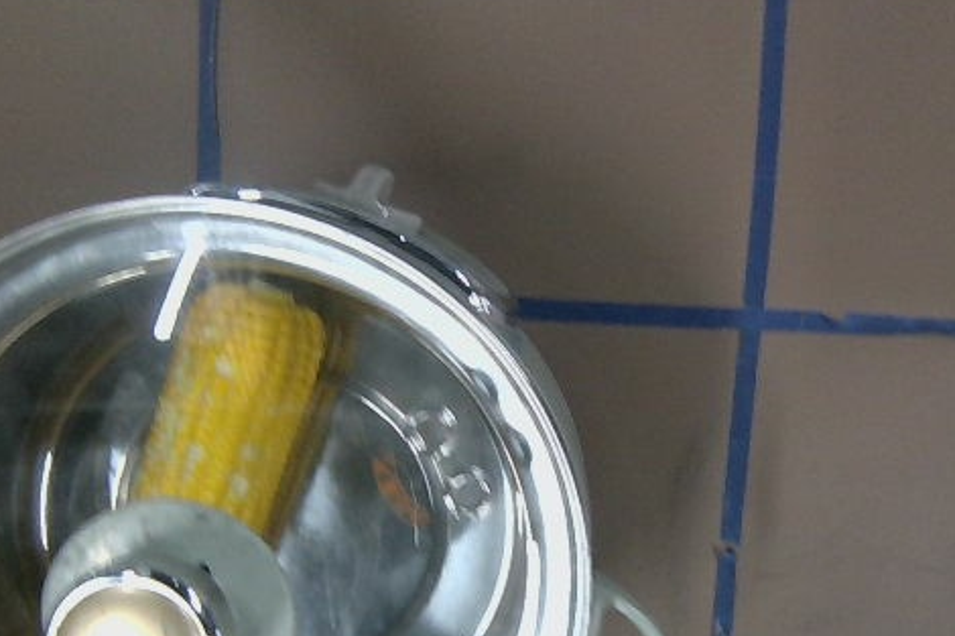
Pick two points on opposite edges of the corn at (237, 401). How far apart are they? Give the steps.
Real size ≈ 5.2 cm
Edges: (168, 380), (312, 424)
Apparent size = √((312 - 168)² + (424 - 380)²) = 151 px
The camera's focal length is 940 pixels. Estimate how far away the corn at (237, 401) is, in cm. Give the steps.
Distance from the camera = focal length · real size / apparent size = 940 · 5.2 / 151 = 32.4 cm
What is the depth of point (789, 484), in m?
0.430
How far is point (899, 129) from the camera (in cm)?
40.8
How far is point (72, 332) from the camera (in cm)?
31.7
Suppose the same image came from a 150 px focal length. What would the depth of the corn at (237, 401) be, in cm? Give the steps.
Distance from the camera = focal length · real size / apparent size = 150 · 5.2 / 151 = 5.2 cm
